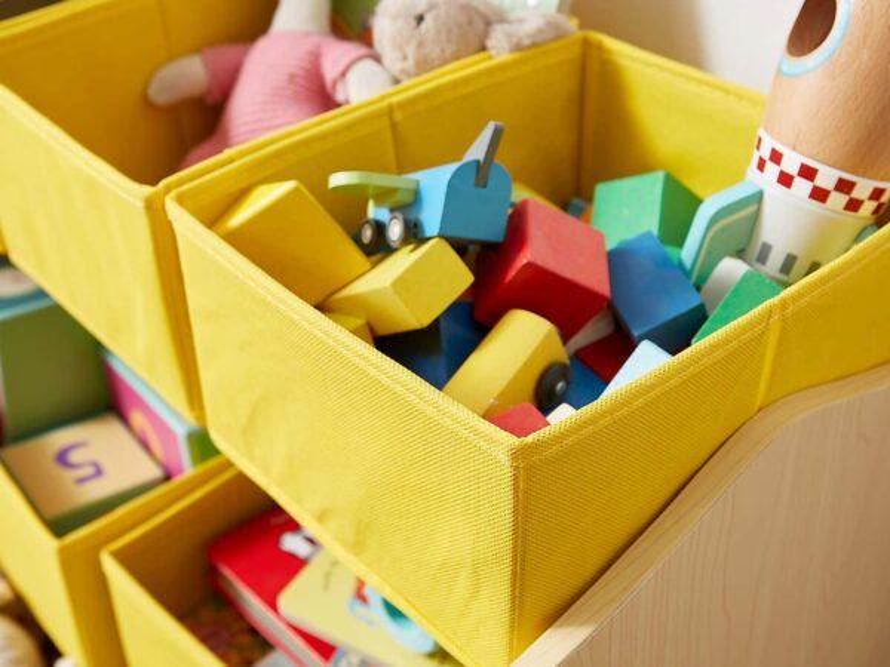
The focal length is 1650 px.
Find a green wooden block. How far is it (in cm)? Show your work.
Position in the image: (644, 209)
Edges: (594, 209), (697, 208)
Size in the image = sqrt((697 - 594)^2 + (209 - 208)^2) = 103 px
Actual size: about 5.0 cm
Distance = focal length * actual size / size in the image = 1650 * 5.0 / 103 = 80.1 cm
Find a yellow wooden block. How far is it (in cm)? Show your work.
Position in the image: (292, 240)
Edges: (236, 203), (353, 279)
Size in the image = sqrt((353 - 236)^2 + (279 - 203)^2) = 140 px
Actual size: about 5.9 cm
Distance = focal length * actual size / size in the image = 1650 * 5.9 / 140 = 69.5 cm
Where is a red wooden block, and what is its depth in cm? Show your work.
Position in the image: (545, 270)
Edges: (478, 279), (607, 263)
Size in the image = sqrt((607 - 478)^2 + (279 - 263)^2) = 130 px
Actual size: about 5.6 cm
Distance = focal length * actual size / size in the image = 1650 * 5.6 / 130 = 71.1 cm
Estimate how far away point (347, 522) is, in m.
0.678
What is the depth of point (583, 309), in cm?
71.7
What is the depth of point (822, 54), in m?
0.670
